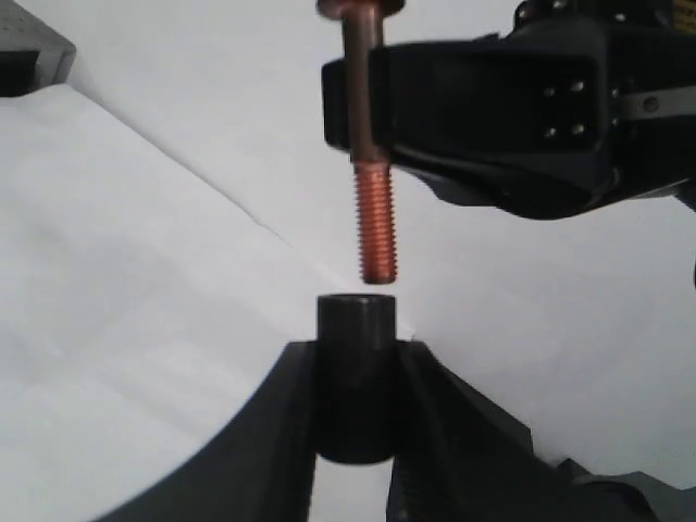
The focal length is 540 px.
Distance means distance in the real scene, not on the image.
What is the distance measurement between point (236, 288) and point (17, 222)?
21.9 centimetres

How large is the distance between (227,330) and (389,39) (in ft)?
1.17

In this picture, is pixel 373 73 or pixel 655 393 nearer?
pixel 373 73

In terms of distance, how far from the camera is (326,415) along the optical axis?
4.23 inches

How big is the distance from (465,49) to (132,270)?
0.47 meters

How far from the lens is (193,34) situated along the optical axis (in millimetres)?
652

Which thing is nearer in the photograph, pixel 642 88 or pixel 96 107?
pixel 642 88

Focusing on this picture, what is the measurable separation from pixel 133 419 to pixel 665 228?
1.871ft

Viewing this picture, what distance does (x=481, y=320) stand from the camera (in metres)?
0.70

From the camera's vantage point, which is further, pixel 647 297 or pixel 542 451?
pixel 542 451

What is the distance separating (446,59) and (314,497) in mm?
404

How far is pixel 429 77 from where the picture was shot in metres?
0.14

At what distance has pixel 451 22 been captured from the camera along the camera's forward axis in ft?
1.87

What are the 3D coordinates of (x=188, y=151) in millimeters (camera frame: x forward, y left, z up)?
(715, 212, 114)

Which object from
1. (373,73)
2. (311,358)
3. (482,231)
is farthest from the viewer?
(482,231)

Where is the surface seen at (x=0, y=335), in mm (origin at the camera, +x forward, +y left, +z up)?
(406, 260, -73)

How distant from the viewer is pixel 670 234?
0.60 m

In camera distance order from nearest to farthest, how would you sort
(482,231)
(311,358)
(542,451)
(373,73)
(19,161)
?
1. (311,358)
2. (373,73)
3. (19,161)
4. (482,231)
5. (542,451)

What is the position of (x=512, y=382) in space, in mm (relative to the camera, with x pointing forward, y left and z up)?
(723, -220, -193)

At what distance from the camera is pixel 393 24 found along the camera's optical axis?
0.59 m

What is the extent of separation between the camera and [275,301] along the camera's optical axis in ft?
2.06

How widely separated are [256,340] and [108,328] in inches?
5.79

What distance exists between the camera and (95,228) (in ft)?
1.82
